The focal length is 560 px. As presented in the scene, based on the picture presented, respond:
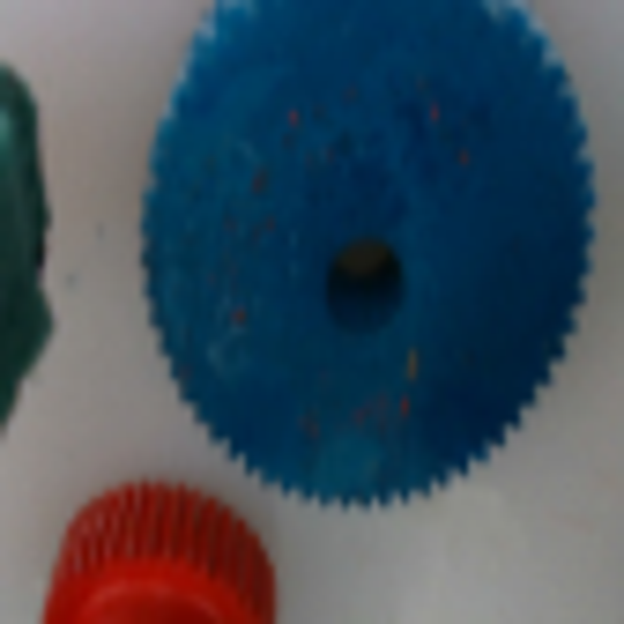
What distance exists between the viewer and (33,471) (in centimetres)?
30.1

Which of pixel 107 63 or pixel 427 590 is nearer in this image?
pixel 107 63

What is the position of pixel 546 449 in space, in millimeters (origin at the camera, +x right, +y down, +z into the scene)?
(121, 72, 279)

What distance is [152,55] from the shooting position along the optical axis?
0.733 ft

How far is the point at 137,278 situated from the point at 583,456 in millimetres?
247

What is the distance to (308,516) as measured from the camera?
11.58 inches

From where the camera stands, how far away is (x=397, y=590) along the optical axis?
1.021 ft

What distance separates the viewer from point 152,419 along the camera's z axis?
0.283 m

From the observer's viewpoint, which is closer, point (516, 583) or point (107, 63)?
point (107, 63)

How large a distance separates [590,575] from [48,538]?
335 millimetres

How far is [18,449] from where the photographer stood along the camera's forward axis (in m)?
0.297

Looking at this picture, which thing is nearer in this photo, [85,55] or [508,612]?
[85,55]

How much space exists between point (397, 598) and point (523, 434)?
0.128 metres

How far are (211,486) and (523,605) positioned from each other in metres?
0.206

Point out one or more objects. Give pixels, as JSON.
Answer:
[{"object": "red gear", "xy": [159, 560]}]

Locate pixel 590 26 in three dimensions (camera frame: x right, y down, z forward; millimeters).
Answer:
(119, -124, 215)

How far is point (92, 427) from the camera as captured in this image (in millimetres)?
287

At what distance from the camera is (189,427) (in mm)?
284
